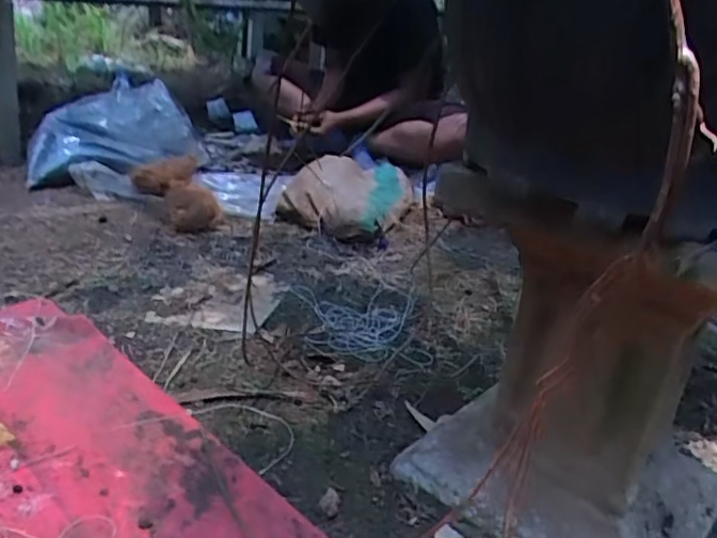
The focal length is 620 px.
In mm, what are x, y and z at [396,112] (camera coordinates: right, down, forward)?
(116, -479, 1889)

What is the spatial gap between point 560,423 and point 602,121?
310mm

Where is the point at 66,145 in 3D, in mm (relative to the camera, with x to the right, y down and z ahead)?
(-801, -338, 1693)

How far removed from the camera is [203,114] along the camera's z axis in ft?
9.018

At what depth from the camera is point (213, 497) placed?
0.687 meters

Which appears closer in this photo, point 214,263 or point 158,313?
point 158,313

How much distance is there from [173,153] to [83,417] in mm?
1297

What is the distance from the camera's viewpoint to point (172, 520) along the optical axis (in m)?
0.655

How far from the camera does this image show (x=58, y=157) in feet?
5.438

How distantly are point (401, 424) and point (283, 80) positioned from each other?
2113 mm

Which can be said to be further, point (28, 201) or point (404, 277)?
point (28, 201)

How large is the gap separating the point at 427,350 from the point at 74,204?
0.995 metres

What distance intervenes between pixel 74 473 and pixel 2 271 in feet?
2.032

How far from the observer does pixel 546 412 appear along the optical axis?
2.094ft

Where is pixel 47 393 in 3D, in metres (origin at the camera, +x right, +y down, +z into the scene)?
(-0.415, 0.166, 0.823)

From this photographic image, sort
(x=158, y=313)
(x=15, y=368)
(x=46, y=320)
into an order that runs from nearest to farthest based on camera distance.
(x=15, y=368) → (x=46, y=320) → (x=158, y=313)

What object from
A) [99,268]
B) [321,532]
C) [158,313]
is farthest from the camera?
[99,268]

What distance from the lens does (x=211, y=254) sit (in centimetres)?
133.3

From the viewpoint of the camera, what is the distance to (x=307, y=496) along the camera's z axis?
2.325 ft

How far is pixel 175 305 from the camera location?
108.1cm

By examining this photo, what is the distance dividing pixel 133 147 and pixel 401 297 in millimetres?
1095

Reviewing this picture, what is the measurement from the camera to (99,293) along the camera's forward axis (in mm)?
1125
